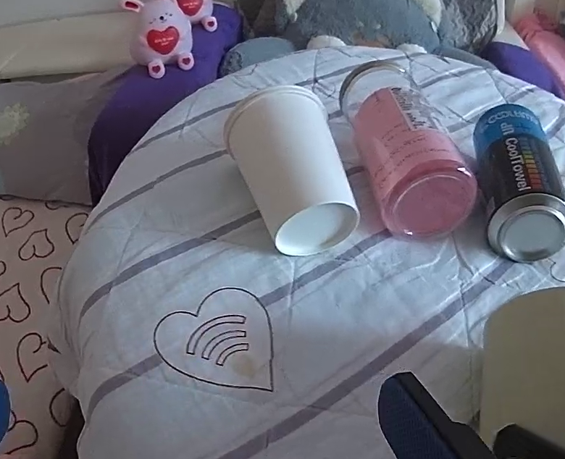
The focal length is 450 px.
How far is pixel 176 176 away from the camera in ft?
1.036

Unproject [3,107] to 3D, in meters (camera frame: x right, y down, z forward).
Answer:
(-0.654, -0.307, 0.895)

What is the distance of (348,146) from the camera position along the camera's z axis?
1.162 feet

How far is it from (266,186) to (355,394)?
0.124m

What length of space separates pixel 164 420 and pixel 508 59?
100.0 centimetres

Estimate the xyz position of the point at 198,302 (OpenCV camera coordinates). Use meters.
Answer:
(-0.046, 0.041, 0.243)

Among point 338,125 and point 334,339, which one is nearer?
point 334,339

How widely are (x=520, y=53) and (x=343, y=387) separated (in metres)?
1.005

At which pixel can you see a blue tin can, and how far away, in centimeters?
(523,185), 25.5 centimeters

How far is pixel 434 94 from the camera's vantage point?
1.393 ft

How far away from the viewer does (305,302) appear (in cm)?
24.9

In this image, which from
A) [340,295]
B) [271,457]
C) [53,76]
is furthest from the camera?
[53,76]

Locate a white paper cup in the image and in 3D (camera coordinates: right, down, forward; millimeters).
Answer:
[290,168], at (5, -34, 251)

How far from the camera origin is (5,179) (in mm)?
874

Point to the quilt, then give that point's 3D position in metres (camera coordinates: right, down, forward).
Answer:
(201, 423), at (-0.036, 0.093, 0.197)

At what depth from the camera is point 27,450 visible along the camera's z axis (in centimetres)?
53.7

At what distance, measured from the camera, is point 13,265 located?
772mm

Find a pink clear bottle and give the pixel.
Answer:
[415, 162]

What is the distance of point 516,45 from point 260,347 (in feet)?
3.461

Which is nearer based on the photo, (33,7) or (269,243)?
(269,243)

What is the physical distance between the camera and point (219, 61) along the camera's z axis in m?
0.829
